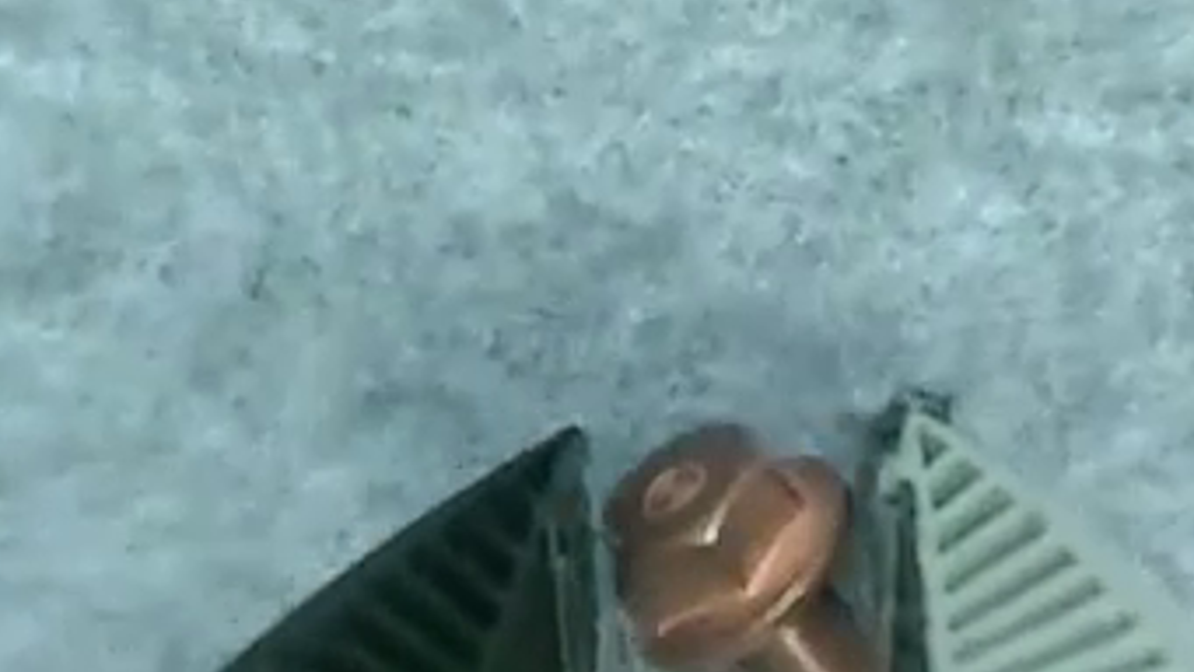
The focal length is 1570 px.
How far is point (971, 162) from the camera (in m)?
0.120
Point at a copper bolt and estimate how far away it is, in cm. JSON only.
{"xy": [723, 526], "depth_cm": 11.5}
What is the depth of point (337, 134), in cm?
12.0
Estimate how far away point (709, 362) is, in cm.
12.4
